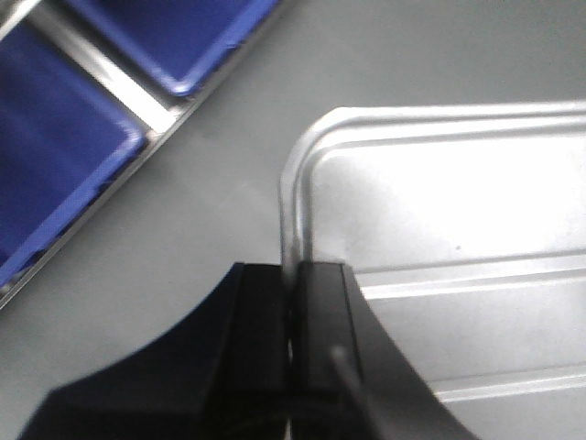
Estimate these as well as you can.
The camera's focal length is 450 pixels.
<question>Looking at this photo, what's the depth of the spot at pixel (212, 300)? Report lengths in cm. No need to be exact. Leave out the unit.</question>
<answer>10</answer>
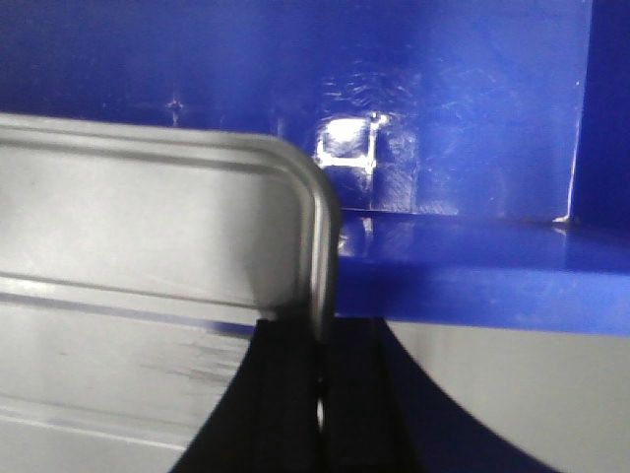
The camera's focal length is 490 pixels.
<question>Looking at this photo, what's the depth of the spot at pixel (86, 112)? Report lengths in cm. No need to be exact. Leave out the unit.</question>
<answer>31</answer>
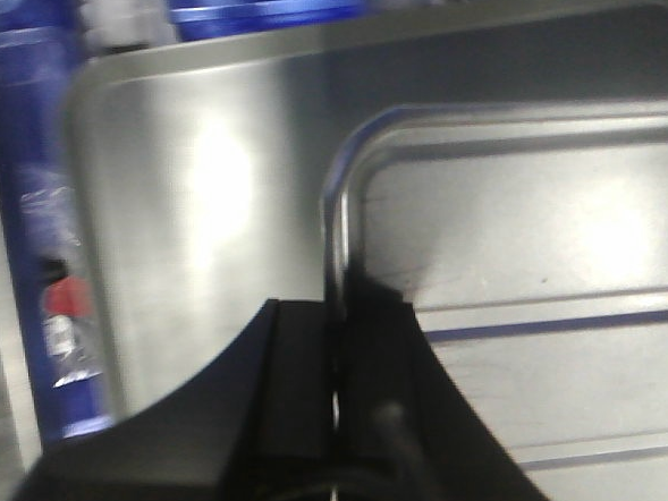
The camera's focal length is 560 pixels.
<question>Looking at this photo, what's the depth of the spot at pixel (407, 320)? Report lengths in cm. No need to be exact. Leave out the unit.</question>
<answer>11</answer>
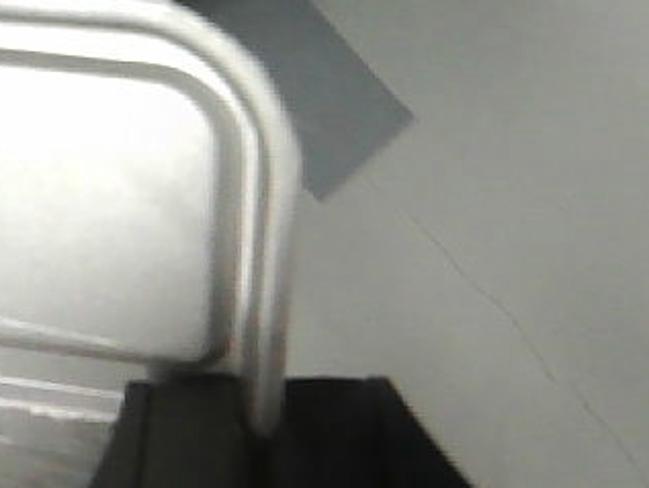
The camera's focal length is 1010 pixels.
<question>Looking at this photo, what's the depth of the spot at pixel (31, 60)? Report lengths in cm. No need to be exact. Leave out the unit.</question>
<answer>11</answer>
